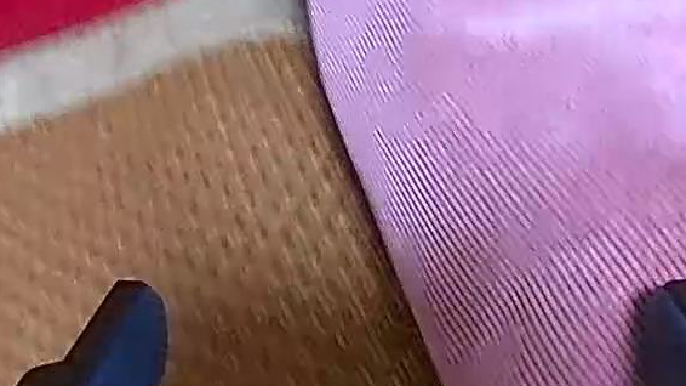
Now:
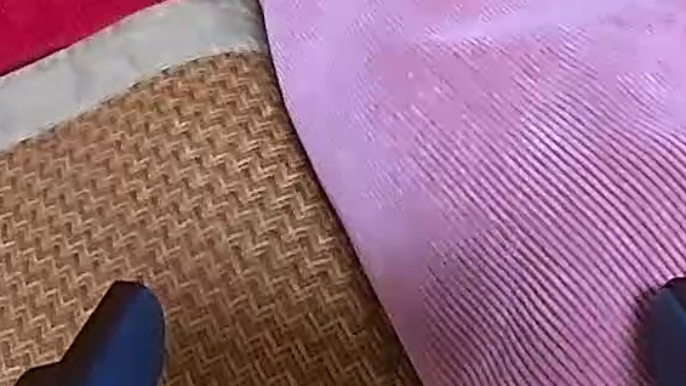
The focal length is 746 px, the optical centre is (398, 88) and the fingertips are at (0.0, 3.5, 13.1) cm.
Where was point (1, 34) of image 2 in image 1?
[42, 0]
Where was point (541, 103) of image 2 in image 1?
[563, 101]
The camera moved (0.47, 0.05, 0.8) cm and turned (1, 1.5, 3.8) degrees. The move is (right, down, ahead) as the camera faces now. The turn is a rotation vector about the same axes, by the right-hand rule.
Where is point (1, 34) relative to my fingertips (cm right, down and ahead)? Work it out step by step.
Same point in image 1: (42, 0)
Lens distortion: too large to triangulate
Depth: about 30.7 cm
Right of the camera: about -18.2 cm
Down from the camera: about -2.4 cm
Offset = (right, down, depth) - fingertips = (-18.2, -2.4, 30.7) - (0.0, 3.5, 13.1) = (-18.2, -5.9, 17.6) cm
Between the fingers? no
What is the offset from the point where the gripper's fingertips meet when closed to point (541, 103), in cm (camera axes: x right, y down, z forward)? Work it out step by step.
Same point in image 1: (563, 101)
Lens distortion: small
Corrected for the turn = (563, 101) rotated by (-1, -1.5, -3.8) degrees = (544, 104)
Parallax in x = 544 - 541 = 3 px, too small to triangulate
Depth: about 15.0 cm
Right of the camera = (x - centre x) * depth / focal length = (541 - 398) * 15.0 / 746 = 2.9 cm
Down from the camera = (y - centre y) * depth / focal length = (103 - 88) * 15.0 / 746 = 0.3 cm
Offset = (right, down, depth) - fingertips = (2.9, 0.3, 15.0) - (0.0, 3.5, 13.1) = (2.9, -3.2, 1.9) cm
Between the fingers? no
